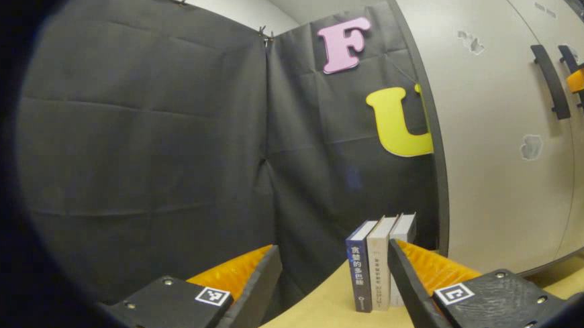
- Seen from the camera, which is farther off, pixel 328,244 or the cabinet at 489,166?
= pixel 328,244
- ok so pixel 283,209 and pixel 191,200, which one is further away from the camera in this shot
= pixel 283,209
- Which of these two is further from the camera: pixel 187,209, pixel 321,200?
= pixel 321,200
